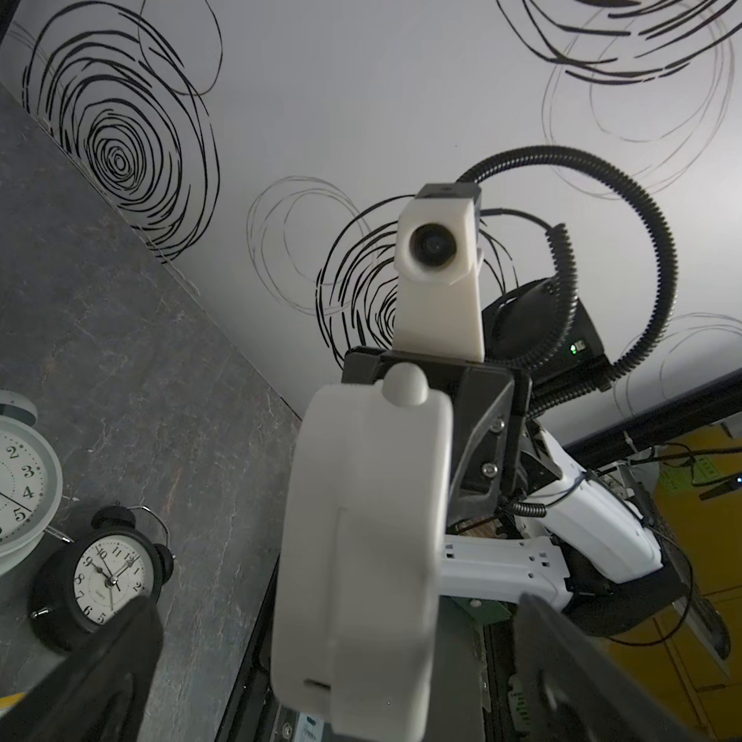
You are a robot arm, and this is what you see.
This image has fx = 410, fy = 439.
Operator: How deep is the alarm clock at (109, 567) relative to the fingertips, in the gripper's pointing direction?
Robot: Roughly 17.7 cm
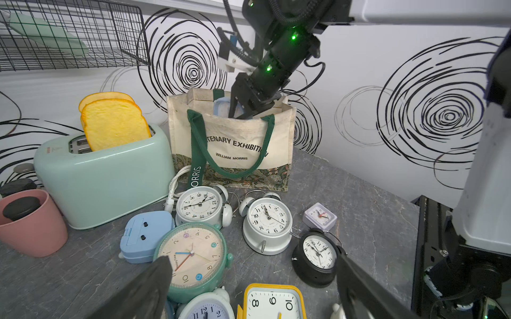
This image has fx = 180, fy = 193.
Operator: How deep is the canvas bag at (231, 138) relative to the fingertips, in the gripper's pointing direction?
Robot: Roughly 32.0 cm
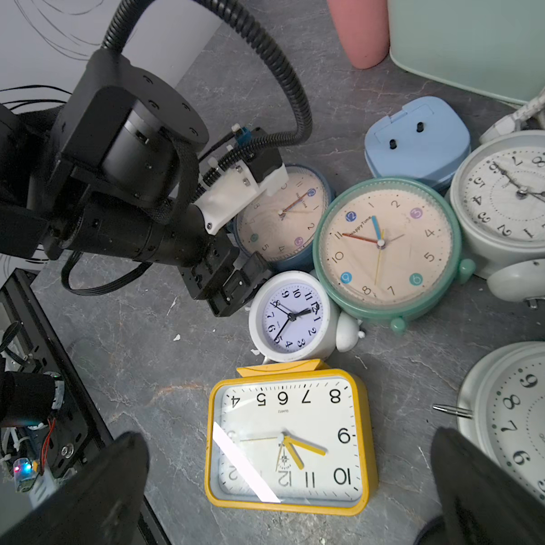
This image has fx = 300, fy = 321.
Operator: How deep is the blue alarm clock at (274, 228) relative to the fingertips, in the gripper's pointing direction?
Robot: Roughly 27.4 cm
